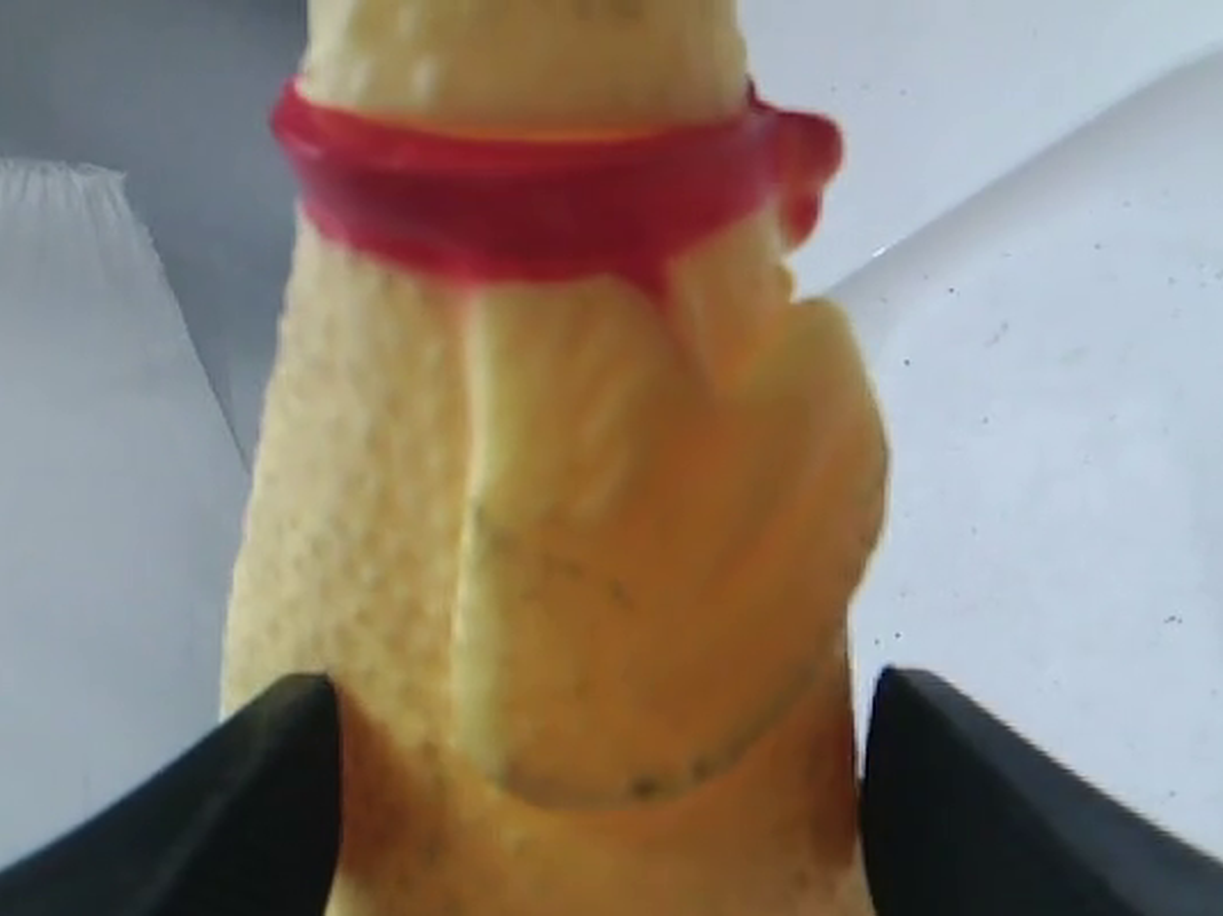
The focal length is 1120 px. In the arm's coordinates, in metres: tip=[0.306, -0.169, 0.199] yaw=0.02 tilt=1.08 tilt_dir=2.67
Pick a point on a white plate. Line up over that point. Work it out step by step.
White plate: at (1107, 459)
Where the gripper would land: (612, 799)
Offset right in the image ~ -0.098 m (measured parallel to the ground, though from here the point appears right of the landing spot)
Offset up in the image ~ 0.059 m
Image right, in the arm's axes = (cos(yaw), sin(yaw)) = (cos(0.02), sin(0.02)) = (1.000, 0.020)
Image up, in the arm's axes = (-sin(yaw), cos(yaw)) = (-0.020, 1.000)
Move = offset right * image right + offset up * image up = -0.098 * (1.000, 0.020) + 0.059 * (-0.020, 1.000) = (-0.099, 0.057) m
Goal = tip + move = (0.306, -0.169) + (-0.099, 0.057) = (0.207, -0.112) m
Distance to move = sqrt((-0.099)**2 + 0.057**2) = 0.114 m
Already lined up (within 0.02 m)? 0.114 >= 0.02, so no
